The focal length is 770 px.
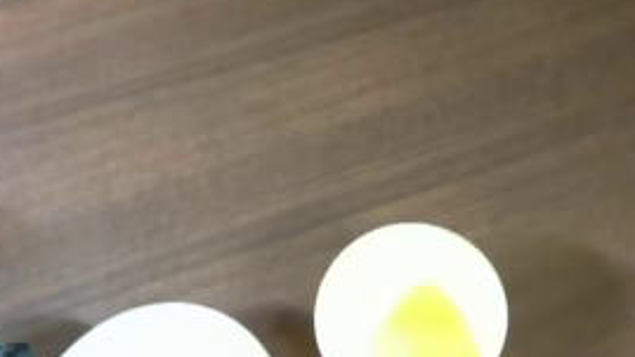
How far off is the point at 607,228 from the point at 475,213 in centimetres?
7.1

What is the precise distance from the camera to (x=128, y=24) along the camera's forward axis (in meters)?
0.523

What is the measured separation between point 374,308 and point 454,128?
0.410ft

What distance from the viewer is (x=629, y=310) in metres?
0.375

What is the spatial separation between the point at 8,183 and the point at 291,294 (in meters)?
0.190

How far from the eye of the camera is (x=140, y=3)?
1.740ft

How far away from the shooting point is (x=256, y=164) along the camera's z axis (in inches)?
17.97

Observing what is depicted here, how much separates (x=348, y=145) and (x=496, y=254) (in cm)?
10.8

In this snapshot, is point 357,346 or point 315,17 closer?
point 357,346

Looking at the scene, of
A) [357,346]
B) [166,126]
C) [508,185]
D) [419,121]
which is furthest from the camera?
[166,126]

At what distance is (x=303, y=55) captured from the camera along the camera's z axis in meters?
0.486

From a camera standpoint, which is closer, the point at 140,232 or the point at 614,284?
the point at 614,284

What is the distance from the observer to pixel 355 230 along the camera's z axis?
0.426 m

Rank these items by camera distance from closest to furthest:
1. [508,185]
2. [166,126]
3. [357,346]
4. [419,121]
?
[357,346] → [508,185] → [419,121] → [166,126]

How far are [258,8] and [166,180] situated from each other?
0.430ft

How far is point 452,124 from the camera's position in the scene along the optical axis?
44.3cm

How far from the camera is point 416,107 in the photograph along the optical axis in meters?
0.453

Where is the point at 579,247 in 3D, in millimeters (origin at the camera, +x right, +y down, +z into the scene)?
(139, 36, 395)

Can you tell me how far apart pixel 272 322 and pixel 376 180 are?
0.095m

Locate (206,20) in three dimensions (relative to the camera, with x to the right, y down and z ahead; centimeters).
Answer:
(-7.1, -10.5, 51.3)

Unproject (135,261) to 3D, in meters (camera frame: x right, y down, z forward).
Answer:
(-0.097, 0.044, 0.444)

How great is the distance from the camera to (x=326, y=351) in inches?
12.39

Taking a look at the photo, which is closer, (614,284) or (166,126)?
(614,284)
